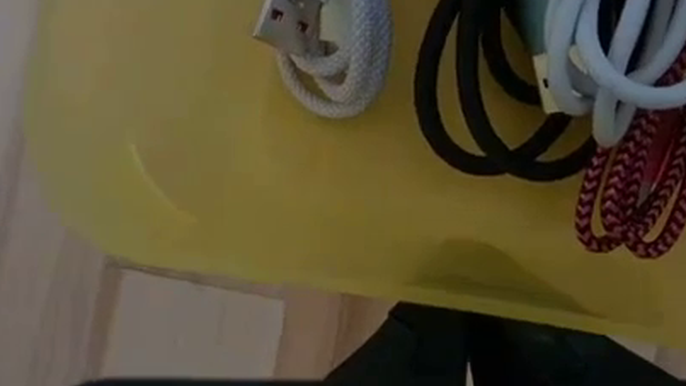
- Is it the spot at pixel column 642, row 29 or the spot at pixel column 336, row 252 that's farther from the camera?
- The spot at pixel column 336, row 252.
- What is the distance between the camera and the spot at pixel column 201, row 351?
- 5.5 inches.
- From the spot at pixel column 680, row 351, how far is the spot at pixel column 567, row 198?
- 1.8 inches.
- For this image, determine the depth of the spot at pixel column 567, row 198.
- 5.0 inches.
